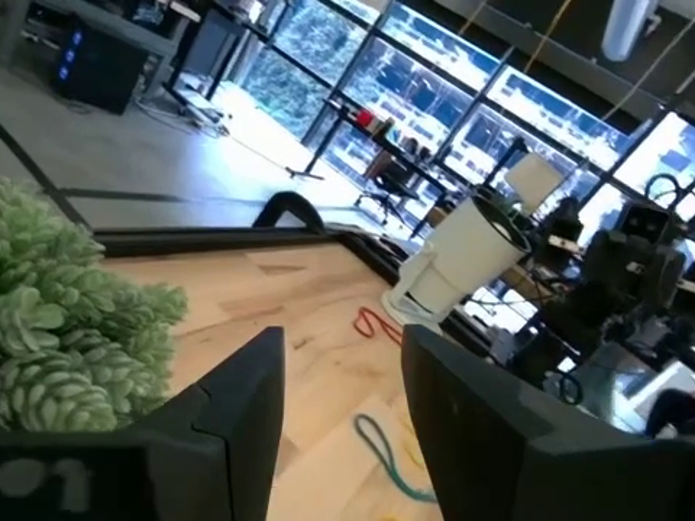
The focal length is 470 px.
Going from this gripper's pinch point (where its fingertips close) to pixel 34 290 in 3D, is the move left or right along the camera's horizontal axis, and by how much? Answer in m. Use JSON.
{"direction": "left", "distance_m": 0.087}

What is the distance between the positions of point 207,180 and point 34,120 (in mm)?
1112

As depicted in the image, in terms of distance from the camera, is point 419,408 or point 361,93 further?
point 361,93

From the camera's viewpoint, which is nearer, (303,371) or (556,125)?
(303,371)

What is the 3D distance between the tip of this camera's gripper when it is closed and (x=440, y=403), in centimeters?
3.0

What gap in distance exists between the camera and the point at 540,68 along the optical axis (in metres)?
4.135

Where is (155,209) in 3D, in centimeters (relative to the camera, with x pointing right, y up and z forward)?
(-102.7, 27.4, 242.3)

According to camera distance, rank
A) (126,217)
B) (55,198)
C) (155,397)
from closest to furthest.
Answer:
(155,397)
(55,198)
(126,217)

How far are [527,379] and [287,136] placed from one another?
4.662m

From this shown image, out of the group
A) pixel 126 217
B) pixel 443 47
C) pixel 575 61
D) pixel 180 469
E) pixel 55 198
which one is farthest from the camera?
pixel 443 47

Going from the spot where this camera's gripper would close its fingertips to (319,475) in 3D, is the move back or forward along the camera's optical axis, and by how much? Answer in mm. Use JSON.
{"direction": "forward", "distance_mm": 219}

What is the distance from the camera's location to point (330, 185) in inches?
192.66

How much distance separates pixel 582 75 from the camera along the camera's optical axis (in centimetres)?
403.0

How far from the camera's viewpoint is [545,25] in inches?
160.60

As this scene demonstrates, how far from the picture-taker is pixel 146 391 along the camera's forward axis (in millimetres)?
145

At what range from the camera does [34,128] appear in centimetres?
233.6

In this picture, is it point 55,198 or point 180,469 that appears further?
point 55,198

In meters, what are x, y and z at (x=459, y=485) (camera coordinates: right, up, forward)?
(0.019, -0.038, 0.079)

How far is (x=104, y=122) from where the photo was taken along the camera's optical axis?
2.981m

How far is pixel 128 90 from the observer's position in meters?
3.158

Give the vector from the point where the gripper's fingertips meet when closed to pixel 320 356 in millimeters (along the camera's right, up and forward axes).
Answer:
(-28, -75, 354)

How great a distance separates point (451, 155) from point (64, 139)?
324.5 centimetres

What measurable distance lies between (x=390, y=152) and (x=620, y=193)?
77.11 inches

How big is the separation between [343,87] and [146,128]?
2.171 m

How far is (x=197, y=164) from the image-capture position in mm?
3377

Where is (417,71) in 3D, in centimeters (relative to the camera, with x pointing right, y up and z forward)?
(65.0, 178.4, 451.1)

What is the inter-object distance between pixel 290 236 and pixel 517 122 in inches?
161.40
